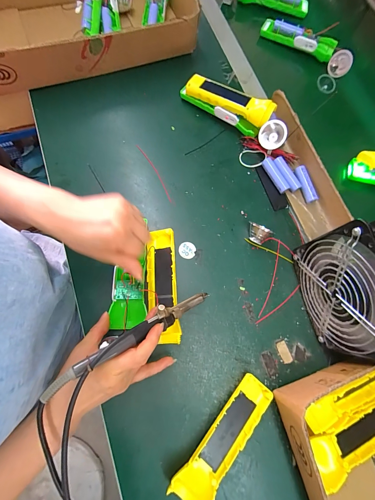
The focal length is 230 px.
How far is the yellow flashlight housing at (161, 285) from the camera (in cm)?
34.4
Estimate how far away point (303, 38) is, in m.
0.49
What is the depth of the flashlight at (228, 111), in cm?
42.1
